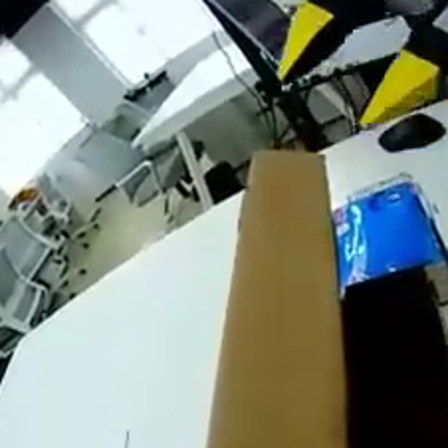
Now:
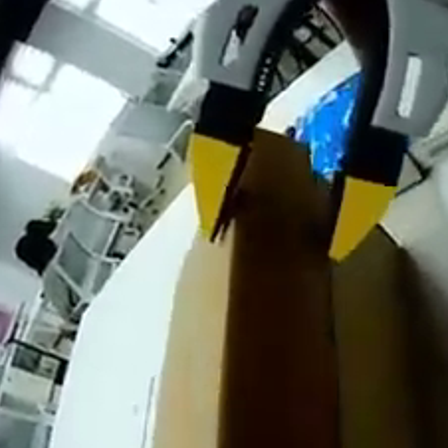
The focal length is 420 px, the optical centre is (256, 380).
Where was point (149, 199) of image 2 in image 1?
[82, 231]
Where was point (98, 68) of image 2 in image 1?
[67, 85]
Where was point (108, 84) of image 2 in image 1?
[71, 104]
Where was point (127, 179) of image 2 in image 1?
[66, 206]
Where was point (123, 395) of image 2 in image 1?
[86, 441]
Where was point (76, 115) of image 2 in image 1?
[33, 128]
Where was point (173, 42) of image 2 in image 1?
[146, 77]
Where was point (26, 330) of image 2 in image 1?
out of view
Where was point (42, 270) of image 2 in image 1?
out of view
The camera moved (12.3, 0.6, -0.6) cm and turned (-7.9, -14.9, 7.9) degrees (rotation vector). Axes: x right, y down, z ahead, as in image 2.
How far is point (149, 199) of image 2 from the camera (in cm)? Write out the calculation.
In image 1: (82, 231)
Lens distortion: too large to triangulate
Depth by eye ≈ 420.1 cm
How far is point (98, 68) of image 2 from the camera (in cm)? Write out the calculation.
In image 1: (67, 85)
Lens distortion: too large to triangulate
Depth by eye ≈ 344.1 cm
